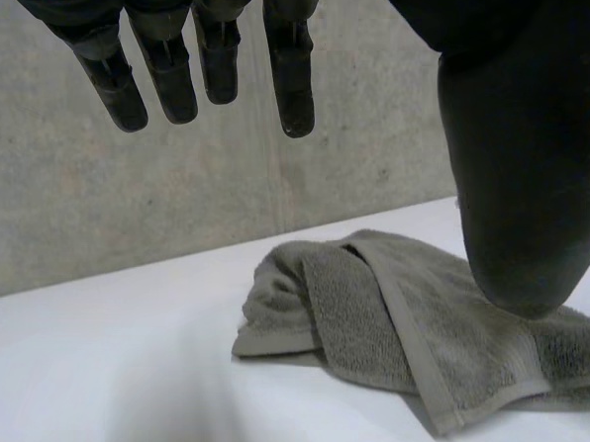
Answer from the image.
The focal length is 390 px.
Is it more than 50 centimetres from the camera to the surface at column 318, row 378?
nope
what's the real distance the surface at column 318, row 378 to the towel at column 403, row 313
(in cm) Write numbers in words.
nine centimetres
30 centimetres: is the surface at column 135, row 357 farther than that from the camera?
yep
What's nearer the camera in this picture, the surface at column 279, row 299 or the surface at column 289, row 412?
the surface at column 289, row 412
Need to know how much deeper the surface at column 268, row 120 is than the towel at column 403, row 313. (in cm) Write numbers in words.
thirty-two centimetres
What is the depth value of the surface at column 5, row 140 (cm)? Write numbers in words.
fifty-three centimetres
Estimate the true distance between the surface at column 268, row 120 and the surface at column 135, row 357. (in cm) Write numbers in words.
forty-two centimetres
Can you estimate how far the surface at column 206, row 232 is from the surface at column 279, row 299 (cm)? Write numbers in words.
thirty-two centimetres
